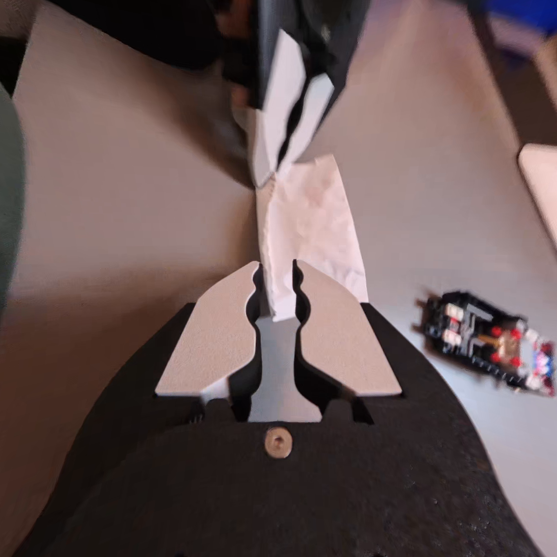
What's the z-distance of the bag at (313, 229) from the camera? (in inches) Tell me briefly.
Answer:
7.4 in or so.
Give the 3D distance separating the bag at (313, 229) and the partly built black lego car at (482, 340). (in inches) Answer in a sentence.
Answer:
I'd say 6.9 in.
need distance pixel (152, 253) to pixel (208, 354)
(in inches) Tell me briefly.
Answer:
About 5.0 in, straight-line.
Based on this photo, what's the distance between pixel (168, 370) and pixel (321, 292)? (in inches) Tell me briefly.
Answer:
2.5 in
